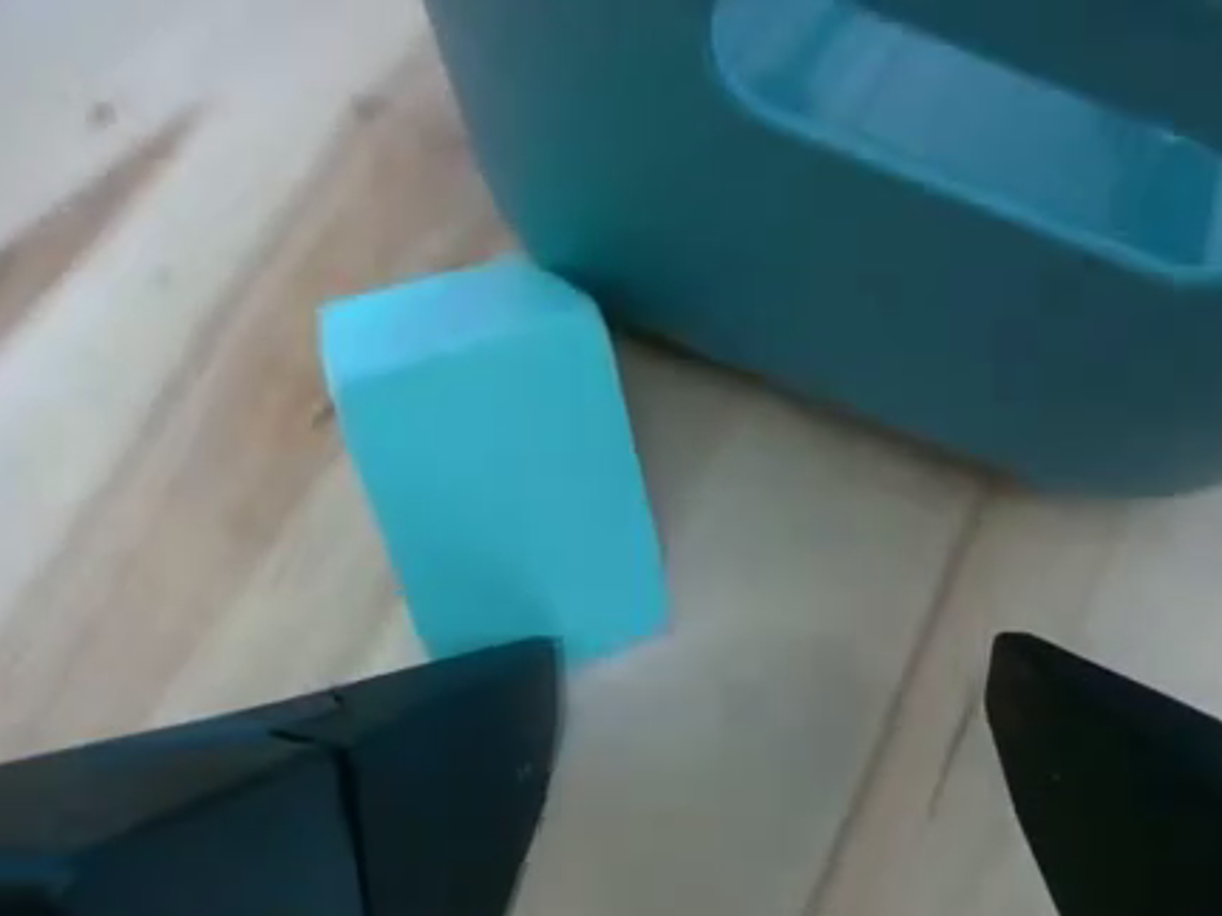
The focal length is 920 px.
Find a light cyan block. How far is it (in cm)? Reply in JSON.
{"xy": [500, 466], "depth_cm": 10.3}
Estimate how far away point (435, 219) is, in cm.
13.1
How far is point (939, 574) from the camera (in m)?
0.120
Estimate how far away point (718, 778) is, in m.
0.107
